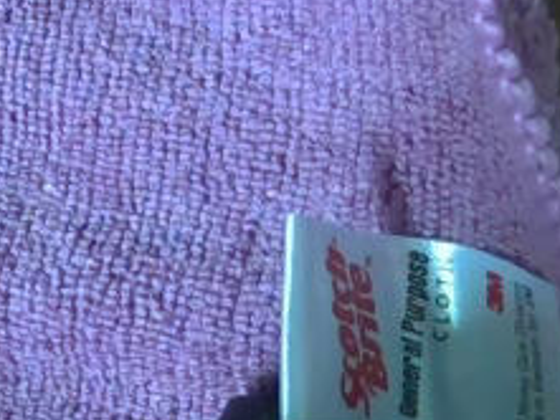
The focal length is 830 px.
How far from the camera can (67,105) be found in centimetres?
10.8

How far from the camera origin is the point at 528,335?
0.089 metres

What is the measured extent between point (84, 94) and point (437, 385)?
5.7 cm

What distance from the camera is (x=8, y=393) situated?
0.109 m

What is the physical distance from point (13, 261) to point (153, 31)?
36 millimetres

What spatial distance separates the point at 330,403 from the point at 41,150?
0.052 metres

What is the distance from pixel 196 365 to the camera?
3.99 inches

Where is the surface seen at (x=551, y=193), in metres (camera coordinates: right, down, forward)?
(0.028, -0.002, 0.087)

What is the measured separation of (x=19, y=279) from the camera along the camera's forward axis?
109mm

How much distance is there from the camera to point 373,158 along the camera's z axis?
96 mm

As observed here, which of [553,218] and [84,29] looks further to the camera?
[84,29]

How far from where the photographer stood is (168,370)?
0.102 metres

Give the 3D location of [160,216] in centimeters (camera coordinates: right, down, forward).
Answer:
(-1.5, 0.1, 10.4)

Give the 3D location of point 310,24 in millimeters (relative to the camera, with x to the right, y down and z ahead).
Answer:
(4, -23, 99)

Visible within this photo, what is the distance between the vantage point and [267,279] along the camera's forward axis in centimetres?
9.9

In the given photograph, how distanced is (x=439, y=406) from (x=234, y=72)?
0.046 m

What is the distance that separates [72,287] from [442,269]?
47mm

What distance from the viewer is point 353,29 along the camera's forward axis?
0.318ft
